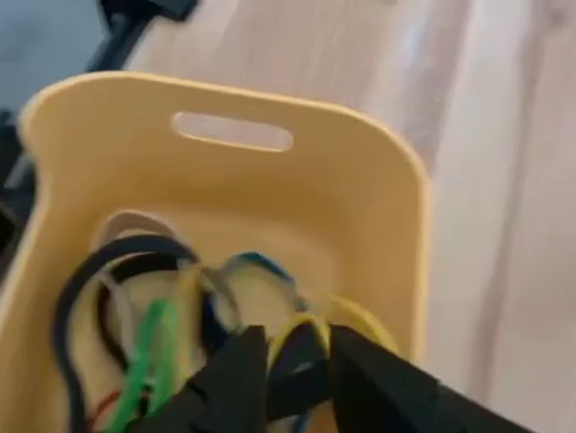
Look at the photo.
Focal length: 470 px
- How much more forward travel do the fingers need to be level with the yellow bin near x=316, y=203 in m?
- 0.105 metres
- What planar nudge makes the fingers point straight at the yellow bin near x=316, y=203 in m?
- right: 0.018 metres / up: 0.008 metres
